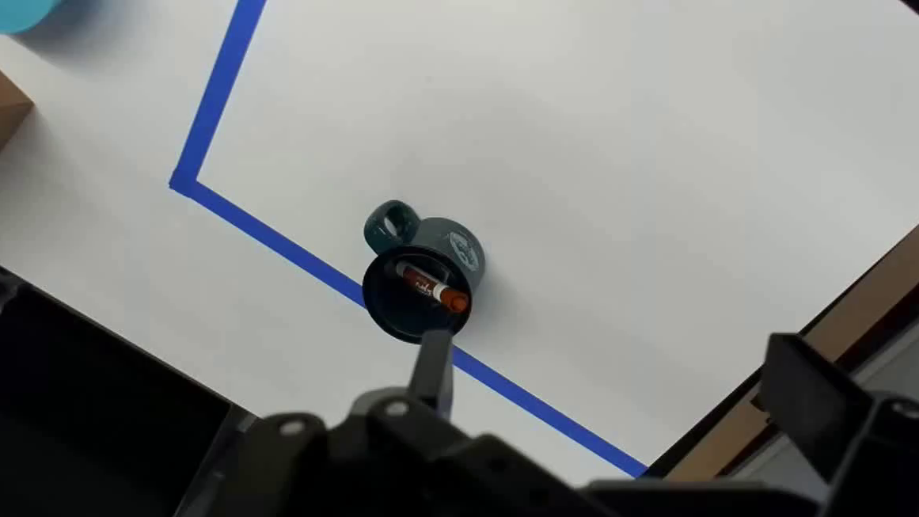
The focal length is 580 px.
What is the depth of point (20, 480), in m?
1.36
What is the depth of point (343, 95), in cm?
56.4
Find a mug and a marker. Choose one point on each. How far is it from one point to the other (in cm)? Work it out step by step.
Mug: pixel (430, 248), depth ≈ 52.0 cm
Marker: pixel (454, 299), depth ≈ 51.9 cm
Difference across the image ≈ 5.1 cm
Depth difference = 52.0 - 51.9 = 0.1 cm
Distance = √(difference across the image² + depth difference²) = √(5.1² + 0.1²) = 5.1 cm
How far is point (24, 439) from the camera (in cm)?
132.0
